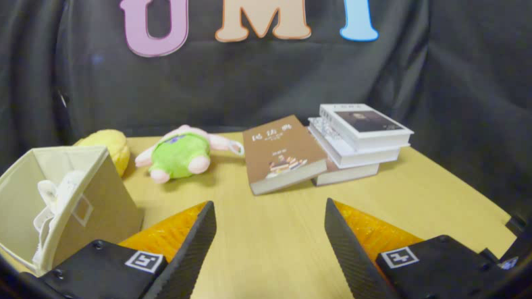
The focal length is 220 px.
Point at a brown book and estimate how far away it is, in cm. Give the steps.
Position in the image: (282, 154)
Endpoints: (246, 166), (318, 141)
Apparent size = √((318 − 246)² + (166 − 141)²) = 76 px
True size ≈ 17.7 cm
Depth = focal length × true size ÷ apparent size = 220 × 17.7 ÷ 76 = 51.2 cm
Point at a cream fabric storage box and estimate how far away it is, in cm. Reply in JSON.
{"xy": [95, 207], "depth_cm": 18.9}
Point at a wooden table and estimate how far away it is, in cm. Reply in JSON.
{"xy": [267, 248], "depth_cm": 29.7}
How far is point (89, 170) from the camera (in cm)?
20.4
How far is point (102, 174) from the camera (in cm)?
23.5
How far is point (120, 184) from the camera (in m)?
0.284
